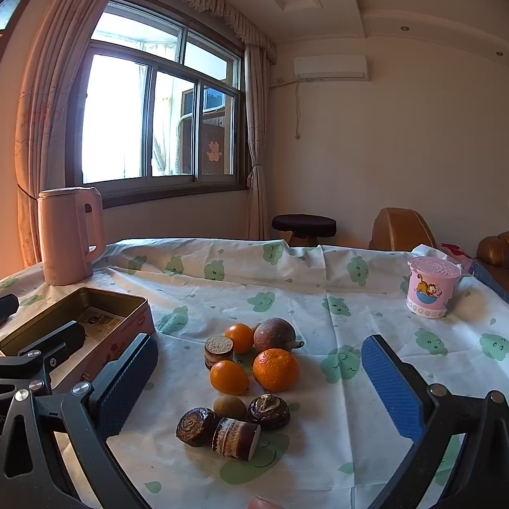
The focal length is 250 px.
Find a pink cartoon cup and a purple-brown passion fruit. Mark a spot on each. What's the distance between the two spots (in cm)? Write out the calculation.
Pink cartoon cup: at (432, 287), depth ≈ 32.6 cm
Purple-brown passion fruit: at (275, 334), depth ≈ 26.1 cm
Offset in the image plane ≈ 26.7 cm
Depth offset = 32.6 - 26.1 = 6.5 cm
Total distance = √(offset in the image plane² + depth offset²) = √(26.7² + 6.5²) = 27.5 cm
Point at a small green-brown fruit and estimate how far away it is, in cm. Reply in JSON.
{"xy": [229, 407], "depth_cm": 18.5}
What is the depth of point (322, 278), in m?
0.456
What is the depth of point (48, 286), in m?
0.414
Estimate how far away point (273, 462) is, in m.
0.149
